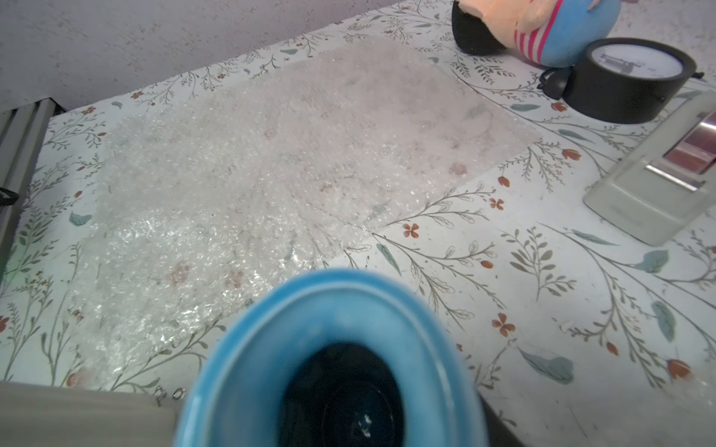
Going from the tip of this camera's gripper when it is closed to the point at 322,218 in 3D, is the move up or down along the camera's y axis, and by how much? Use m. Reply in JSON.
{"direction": "up", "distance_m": 0.051}

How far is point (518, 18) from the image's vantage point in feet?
0.930

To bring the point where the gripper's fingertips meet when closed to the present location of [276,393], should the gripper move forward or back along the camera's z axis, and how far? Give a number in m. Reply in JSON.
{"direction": "back", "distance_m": 0.026}

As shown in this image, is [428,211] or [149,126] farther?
[149,126]

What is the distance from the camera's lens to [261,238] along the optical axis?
20.7cm

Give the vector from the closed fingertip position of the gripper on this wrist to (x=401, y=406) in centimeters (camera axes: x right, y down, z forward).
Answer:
(2.2, 3.5, 2.7)

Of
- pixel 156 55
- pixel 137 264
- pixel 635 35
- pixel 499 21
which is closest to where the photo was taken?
pixel 137 264

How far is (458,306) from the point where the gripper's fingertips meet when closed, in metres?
0.098

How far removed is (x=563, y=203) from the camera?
204mm

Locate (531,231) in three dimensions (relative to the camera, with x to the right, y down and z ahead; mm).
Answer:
(136, 9, 192)

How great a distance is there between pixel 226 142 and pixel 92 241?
14.8 centimetres

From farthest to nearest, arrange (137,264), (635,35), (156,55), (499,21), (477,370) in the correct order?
(156,55), (635,35), (499,21), (137,264), (477,370)

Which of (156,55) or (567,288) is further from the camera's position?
(156,55)

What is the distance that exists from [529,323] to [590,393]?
0.039 metres

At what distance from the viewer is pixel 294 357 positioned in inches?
3.06

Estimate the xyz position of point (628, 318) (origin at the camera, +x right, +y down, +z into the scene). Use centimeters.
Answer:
(16.8, 5.7, 15.3)

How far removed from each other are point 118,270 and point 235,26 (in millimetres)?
443

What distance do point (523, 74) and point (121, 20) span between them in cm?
58.3

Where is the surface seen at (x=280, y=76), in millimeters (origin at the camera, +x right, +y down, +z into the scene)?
(-109, -196, 367)

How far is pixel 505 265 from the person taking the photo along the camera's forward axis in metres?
0.179

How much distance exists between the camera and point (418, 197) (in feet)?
0.716

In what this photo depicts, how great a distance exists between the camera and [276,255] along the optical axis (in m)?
0.197

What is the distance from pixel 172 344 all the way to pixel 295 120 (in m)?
0.237

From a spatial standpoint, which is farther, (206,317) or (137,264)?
(137,264)

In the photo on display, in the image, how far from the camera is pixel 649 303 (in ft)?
0.514

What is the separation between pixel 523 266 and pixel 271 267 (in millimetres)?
184

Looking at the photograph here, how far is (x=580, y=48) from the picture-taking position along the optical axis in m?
0.269
